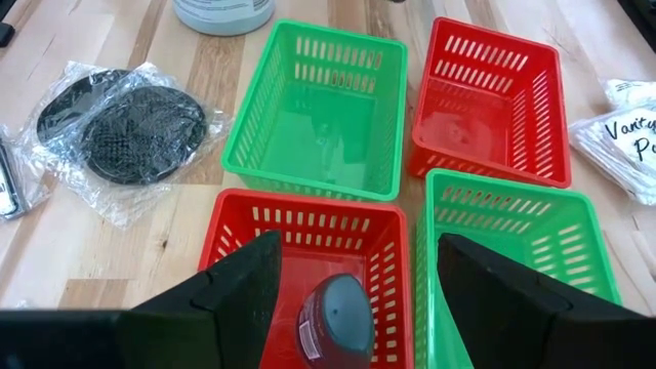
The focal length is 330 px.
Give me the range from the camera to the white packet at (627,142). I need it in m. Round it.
0.28 m
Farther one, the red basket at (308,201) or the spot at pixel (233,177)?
the spot at pixel (233,177)
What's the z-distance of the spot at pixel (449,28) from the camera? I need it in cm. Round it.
30 cm
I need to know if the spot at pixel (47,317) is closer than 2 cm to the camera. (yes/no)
no
